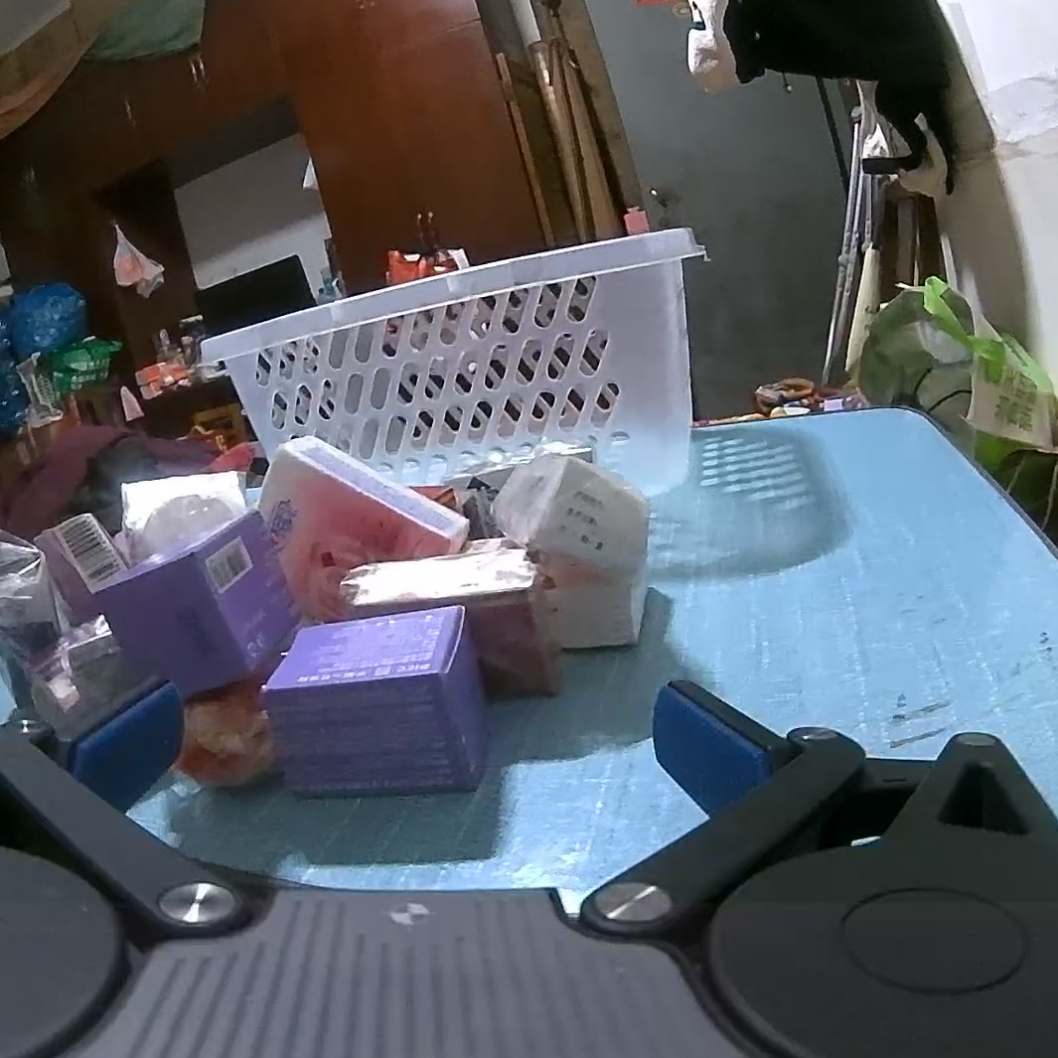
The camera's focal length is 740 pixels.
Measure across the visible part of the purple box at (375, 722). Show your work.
True size ~ 5.2 cm
Edges: (360, 619), (387, 795)
Size in pixels = sqrt((387 - 360)**2 + (795 - 619)**2) = 178 px
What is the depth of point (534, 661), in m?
0.223
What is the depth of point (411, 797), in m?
0.198
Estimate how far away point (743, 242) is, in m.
2.398
